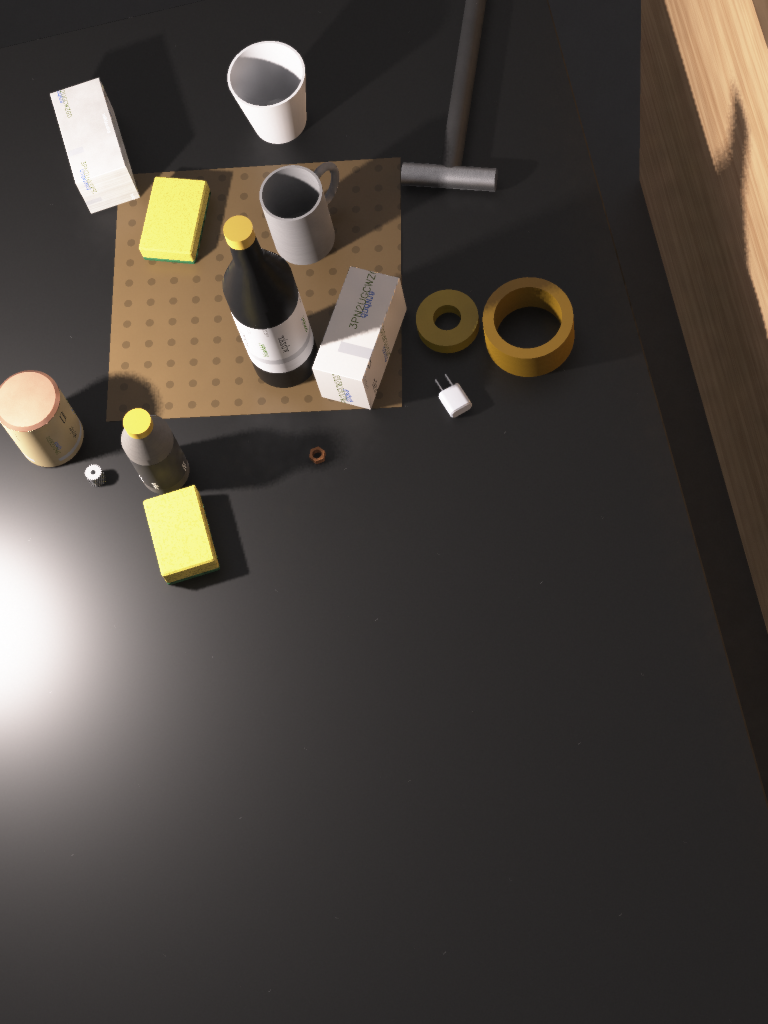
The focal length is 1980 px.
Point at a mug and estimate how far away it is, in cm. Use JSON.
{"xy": [297, 200], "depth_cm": 230.9}
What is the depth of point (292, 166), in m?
2.241
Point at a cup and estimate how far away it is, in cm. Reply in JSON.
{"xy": [270, 85], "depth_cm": 237.4}
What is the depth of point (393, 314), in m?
2.222
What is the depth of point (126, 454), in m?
2.252
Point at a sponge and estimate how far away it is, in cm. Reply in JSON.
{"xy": [181, 535], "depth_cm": 217.3}
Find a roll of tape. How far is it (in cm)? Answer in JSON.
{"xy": [522, 298], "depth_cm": 224.1}
